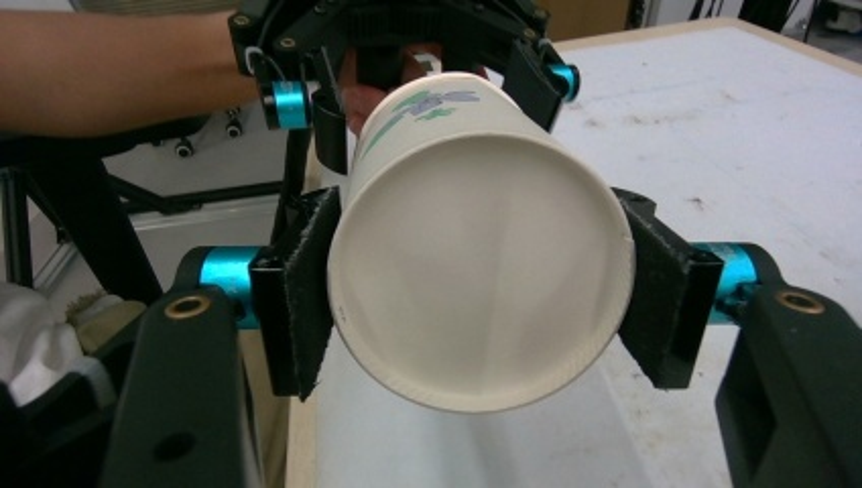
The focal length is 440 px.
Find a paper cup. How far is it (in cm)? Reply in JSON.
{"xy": [482, 249], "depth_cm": 7.7}
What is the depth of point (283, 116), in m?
0.159
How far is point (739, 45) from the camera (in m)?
0.491
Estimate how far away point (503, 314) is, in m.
0.081
